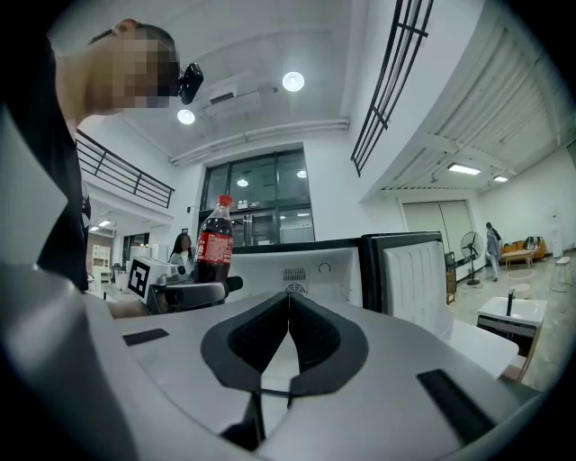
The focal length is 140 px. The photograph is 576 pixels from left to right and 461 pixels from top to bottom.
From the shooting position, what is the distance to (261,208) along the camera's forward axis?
4.234m

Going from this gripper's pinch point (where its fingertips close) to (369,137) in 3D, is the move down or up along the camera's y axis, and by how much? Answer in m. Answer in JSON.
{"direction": "up", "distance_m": 2.199}

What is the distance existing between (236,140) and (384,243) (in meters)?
5.405

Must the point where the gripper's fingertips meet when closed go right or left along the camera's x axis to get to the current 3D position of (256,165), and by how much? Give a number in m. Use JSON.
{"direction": "left", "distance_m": 1.155}

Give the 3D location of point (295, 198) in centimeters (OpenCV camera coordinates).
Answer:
(23.4, -89.1, 414.6)

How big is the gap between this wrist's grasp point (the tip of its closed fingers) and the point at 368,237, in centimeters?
30.1

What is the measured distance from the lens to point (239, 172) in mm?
4825

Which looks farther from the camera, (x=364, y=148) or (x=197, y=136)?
(x=197, y=136)

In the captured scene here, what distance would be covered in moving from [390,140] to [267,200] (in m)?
3.511

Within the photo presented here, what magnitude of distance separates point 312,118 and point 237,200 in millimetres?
3915

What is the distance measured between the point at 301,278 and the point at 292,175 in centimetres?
435.0

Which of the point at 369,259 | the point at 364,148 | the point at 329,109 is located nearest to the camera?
the point at 369,259

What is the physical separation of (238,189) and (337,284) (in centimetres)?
487.3

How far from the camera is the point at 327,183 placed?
3818 millimetres

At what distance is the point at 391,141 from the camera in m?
1.761

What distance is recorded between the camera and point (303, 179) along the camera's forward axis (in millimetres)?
4337

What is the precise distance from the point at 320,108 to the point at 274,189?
316.5cm

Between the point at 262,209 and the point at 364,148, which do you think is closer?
the point at 364,148

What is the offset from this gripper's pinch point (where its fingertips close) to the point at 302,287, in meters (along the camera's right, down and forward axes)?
(0.072, 0.212, 0.460)

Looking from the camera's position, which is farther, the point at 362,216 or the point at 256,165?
the point at 256,165

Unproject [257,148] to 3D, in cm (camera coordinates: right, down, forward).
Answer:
(-107.4, -281.7, 438.7)

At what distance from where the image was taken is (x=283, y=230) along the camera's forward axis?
4.120 meters

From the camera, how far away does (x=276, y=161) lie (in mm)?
4614

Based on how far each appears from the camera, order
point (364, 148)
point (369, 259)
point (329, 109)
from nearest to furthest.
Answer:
point (369, 259) → point (364, 148) → point (329, 109)

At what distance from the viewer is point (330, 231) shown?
3.571 meters

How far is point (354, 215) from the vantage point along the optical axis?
137.72 inches

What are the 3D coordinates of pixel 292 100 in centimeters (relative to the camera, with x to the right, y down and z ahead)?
(12.5, -398.9, 335.9)
